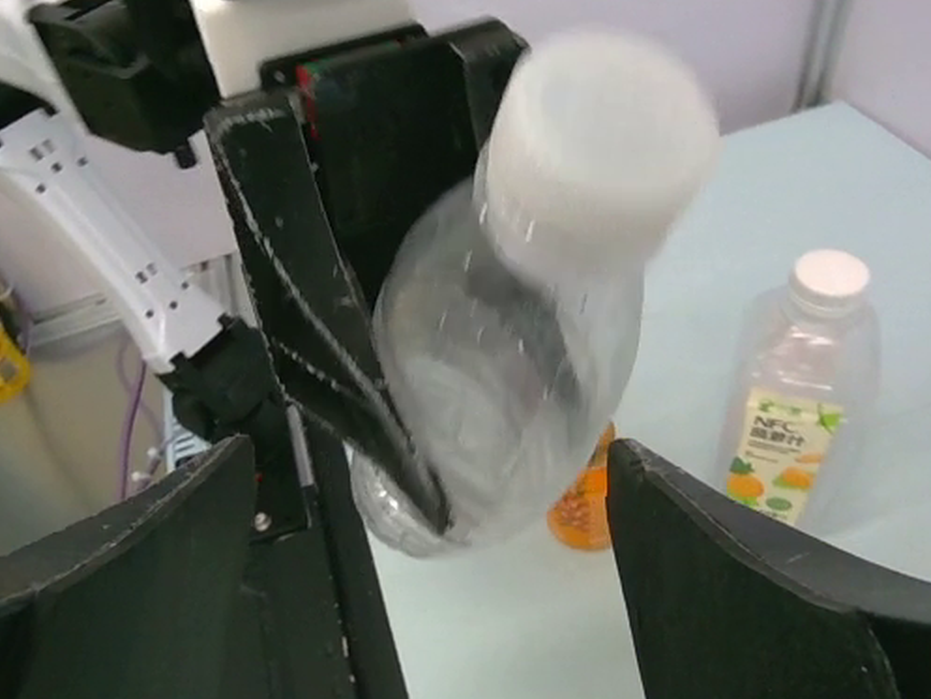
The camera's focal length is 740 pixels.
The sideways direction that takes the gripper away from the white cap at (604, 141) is left.
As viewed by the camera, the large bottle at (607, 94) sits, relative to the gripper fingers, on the right.
